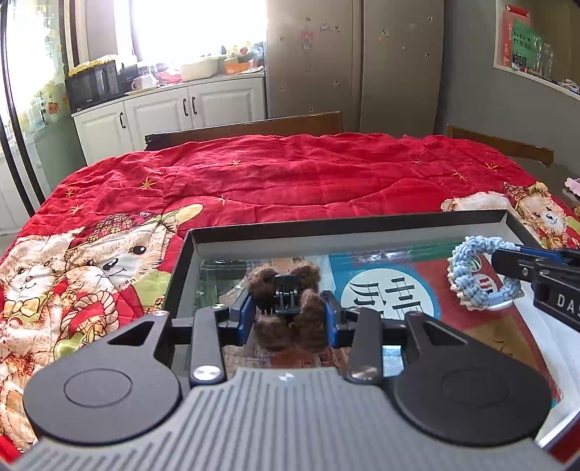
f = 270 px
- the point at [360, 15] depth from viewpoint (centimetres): 90.2
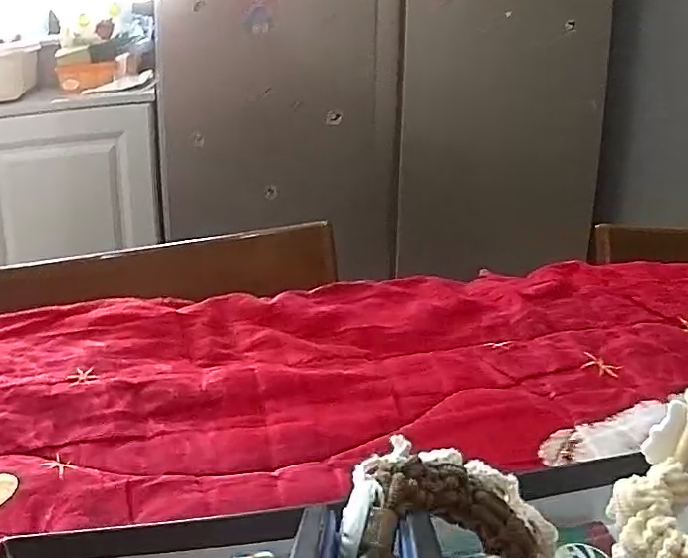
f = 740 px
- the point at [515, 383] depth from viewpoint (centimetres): 46.1
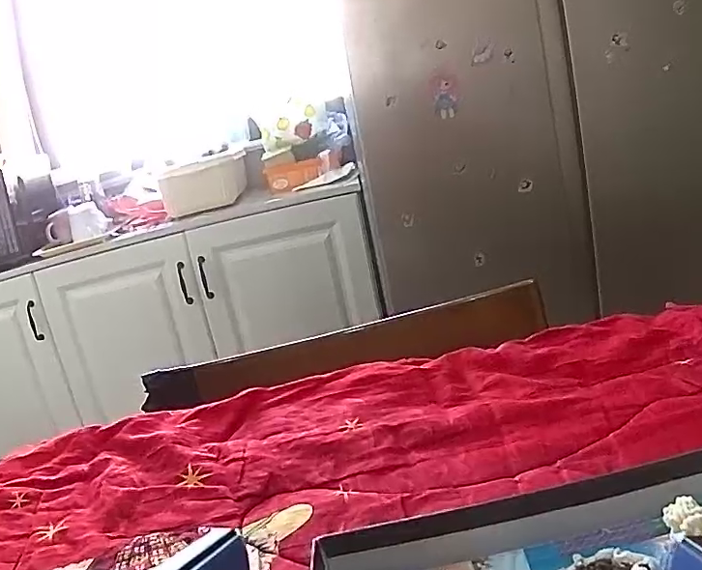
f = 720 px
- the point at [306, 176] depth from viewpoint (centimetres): 190.8
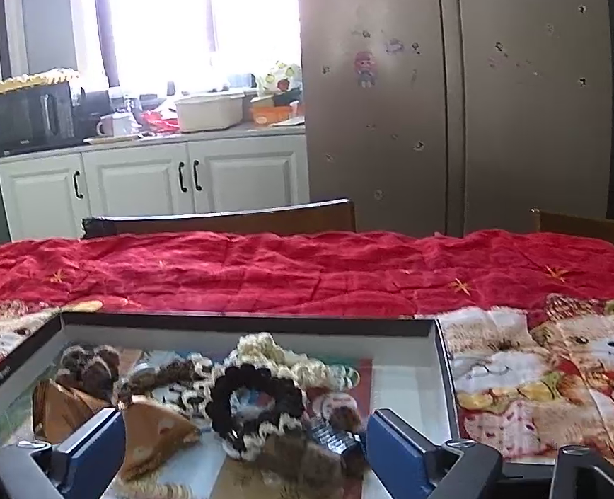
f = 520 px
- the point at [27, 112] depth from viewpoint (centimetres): 189.1
